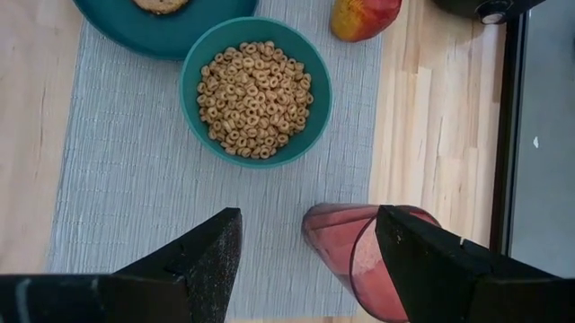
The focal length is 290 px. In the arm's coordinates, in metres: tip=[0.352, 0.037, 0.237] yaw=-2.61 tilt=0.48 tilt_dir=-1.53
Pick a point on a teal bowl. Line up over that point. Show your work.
Teal bowl: at (256, 90)
Where the gripper would land: (242, 192)
Error right in the image: about 0.006 m
Error up in the image: about 0.105 m
Image right, in the arm's axes = (cos(yaw), sin(yaw)) = (cos(-2.61), sin(-2.61)) = (-0.862, -0.507)
Image up, in the arm's axes = (-sin(yaw), cos(yaw)) = (0.507, -0.862)
Move = error right * image right + error up * image up = 0.006 * (-0.862, -0.507) + 0.105 * (0.507, -0.862) = (0.048, -0.094) m
Goal = tip + move = (0.352, 0.037) + (0.048, -0.094) = (0.400, -0.057) m
Length of the move = sqrt(0.048^2 + (-0.094)^2) = 0.106 m
Lined up before the move (within 0.02 m)? 0.106 >= 0.02, so no
